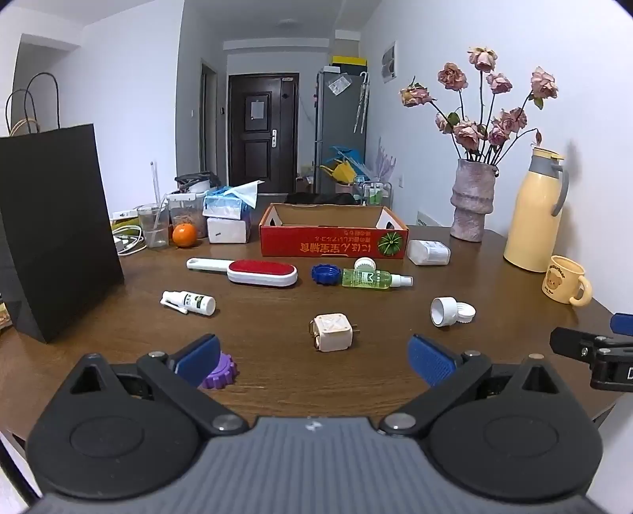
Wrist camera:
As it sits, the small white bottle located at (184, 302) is 1.1 inches tall.
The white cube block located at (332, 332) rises 1.3 inches from the work surface.
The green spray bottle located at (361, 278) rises 1.2 inches from the work surface.
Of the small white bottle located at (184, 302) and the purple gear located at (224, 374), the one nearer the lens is the purple gear.
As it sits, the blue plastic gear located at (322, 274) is 0.8 inches tall.
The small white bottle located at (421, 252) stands 1.7 inches high.
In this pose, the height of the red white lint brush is 1.1 inches.
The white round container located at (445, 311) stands 1.8 inches high.
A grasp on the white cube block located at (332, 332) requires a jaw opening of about 1.9 inches.
